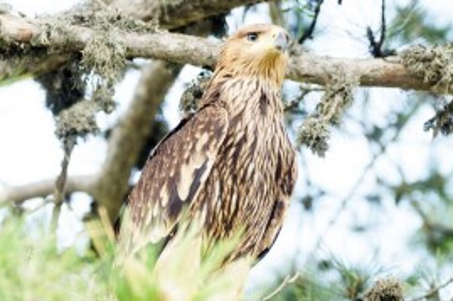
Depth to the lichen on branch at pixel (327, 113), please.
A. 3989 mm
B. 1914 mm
A
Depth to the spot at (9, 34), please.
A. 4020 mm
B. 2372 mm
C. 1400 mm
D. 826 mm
A
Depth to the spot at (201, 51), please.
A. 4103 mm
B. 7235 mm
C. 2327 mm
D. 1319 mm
A
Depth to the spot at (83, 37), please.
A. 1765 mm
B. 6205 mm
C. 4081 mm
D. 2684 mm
C
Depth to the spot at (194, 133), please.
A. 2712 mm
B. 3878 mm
B
